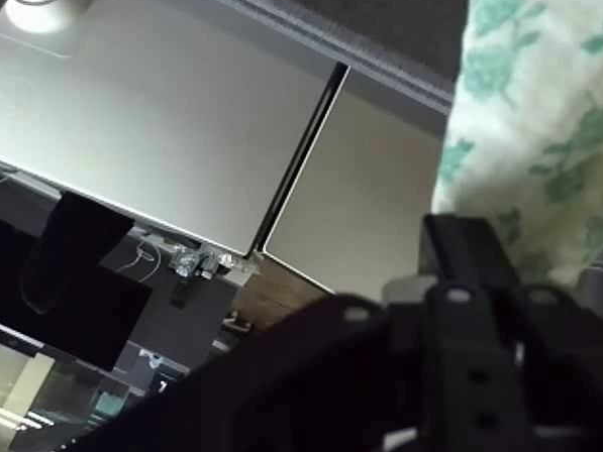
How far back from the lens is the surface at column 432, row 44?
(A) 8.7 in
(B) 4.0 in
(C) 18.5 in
C
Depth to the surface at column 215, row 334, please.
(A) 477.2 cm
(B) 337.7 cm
B
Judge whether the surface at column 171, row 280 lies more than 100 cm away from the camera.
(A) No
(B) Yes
B
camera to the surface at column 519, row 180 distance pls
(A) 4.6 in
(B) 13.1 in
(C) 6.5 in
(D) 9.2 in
C
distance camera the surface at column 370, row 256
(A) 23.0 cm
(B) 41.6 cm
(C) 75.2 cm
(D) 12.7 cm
C
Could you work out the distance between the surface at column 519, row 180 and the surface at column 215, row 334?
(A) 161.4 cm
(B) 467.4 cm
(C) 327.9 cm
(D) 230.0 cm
C
